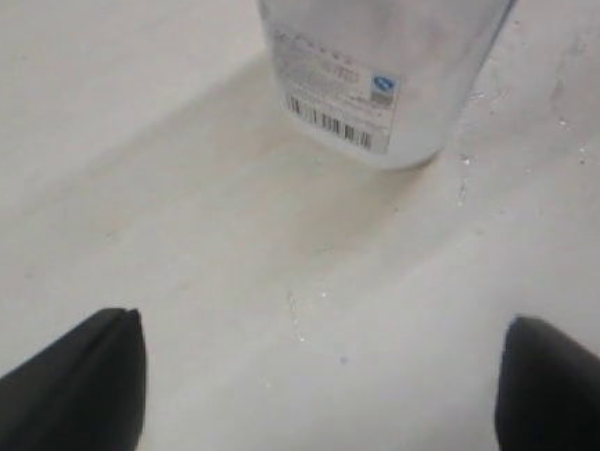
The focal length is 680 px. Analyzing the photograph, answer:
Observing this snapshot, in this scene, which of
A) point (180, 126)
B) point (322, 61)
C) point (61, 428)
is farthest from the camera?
point (180, 126)

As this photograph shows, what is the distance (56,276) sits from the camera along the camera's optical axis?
22.9 centimetres

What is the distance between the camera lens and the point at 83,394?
9.7cm

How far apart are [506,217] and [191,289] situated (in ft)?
0.349

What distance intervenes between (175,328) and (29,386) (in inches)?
5.07

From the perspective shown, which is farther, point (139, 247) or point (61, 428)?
point (139, 247)

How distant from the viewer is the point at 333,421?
0.208m

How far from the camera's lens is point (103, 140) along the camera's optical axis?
24.4 cm

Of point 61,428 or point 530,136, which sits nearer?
point 61,428

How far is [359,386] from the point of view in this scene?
0.211 meters

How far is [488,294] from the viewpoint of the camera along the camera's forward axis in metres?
0.216

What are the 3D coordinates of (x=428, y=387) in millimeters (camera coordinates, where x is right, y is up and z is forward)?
(40, -50, 209)

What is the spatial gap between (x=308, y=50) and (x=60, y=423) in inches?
5.04

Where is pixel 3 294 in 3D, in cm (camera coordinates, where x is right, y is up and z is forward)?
(-9.6, -2.2, 22.8)

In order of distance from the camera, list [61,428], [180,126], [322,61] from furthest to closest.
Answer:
[180,126], [322,61], [61,428]

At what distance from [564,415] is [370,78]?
11.5cm

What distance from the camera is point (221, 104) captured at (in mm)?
246

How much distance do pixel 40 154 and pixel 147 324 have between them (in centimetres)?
7.4

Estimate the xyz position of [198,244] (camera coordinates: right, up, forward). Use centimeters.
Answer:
(-3.4, -0.6, 22.9)

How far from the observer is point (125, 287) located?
0.226m

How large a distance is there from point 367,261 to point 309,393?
1.80 inches

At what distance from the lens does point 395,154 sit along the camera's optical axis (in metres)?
0.223
